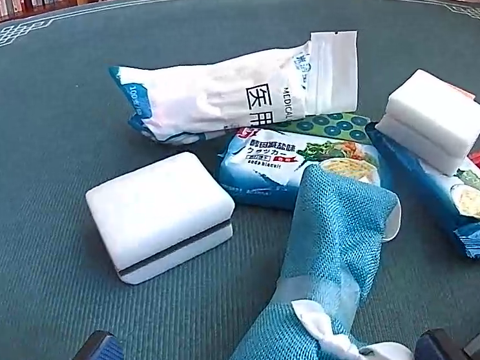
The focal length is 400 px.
> For my lab report, what is the width of the white sponge block at pixel 163,213? [centimeters]
Roughly 5.7 cm
> When you look at this photo, can you tell me which of the two, the white sponge block at pixel 163,213 or the white packet, is positioned farther away from the camera that took it?
The white packet
> Calculate the distance from the white packet at pixel 180,105 to the white sponge block at pixel 163,213. [centimeters]
Roughly 6.7 cm
